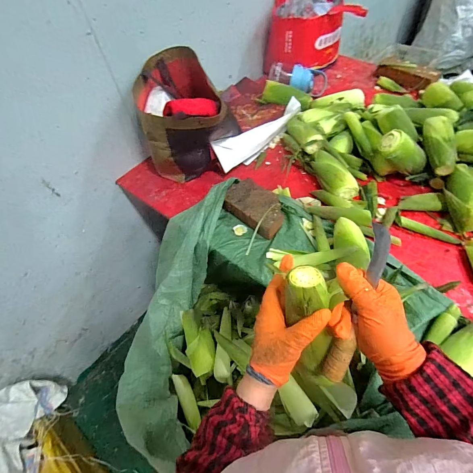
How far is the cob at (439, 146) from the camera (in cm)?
74.4
